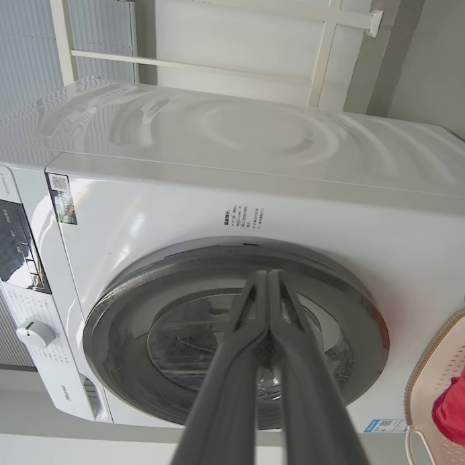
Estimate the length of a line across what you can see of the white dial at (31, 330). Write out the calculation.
Physical size ≈ 5.4 cm
Endpoints: (23, 322), (46, 345)
Apparent size = sqrt((46 - 23)^2 + (345 - 322)^2) = 33 px
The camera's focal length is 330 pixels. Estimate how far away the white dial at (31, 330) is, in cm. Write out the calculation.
Distance from the camera = focal length * physical size / apparent size = 330 * 5.4 / 33 = 54.0 cm
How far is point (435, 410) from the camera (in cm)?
50.3
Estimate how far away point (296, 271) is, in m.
0.409
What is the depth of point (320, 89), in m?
1.115
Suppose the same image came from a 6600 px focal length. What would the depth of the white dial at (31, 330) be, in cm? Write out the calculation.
Distance from the camera = focal length * physical size / apparent size = 6600 * 5.4 / 33 = 1080.0 cm
